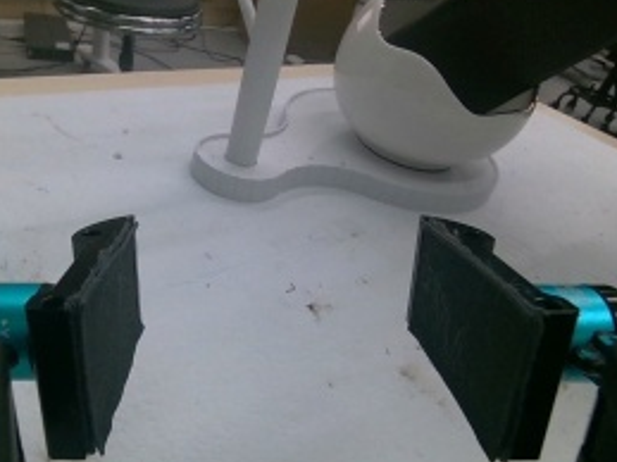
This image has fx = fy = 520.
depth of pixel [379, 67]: 32.9 cm.
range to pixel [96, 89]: 37.4 cm.
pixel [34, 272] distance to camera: 21.0 cm.
